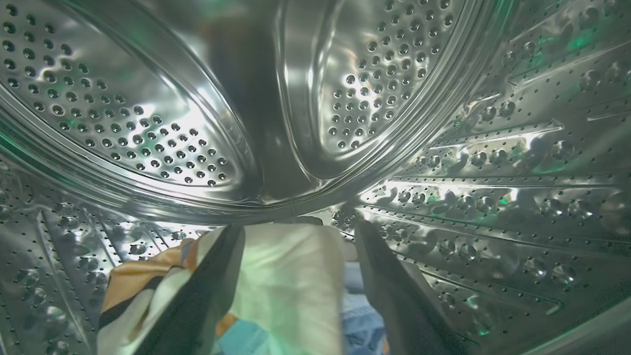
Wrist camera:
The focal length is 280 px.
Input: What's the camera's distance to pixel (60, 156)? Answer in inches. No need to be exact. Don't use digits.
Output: ten inches
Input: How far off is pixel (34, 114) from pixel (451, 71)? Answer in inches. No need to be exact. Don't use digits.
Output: fourteen inches
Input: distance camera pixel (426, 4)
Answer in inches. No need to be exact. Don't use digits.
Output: nine inches
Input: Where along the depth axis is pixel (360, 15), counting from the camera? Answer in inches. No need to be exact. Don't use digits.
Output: nine inches
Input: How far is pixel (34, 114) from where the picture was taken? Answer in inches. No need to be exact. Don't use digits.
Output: nine inches
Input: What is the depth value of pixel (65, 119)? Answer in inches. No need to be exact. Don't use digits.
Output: nine inches
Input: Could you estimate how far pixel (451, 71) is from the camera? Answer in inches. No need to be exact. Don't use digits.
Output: ten inches
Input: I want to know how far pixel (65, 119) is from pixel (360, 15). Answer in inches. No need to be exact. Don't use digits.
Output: eleven inches
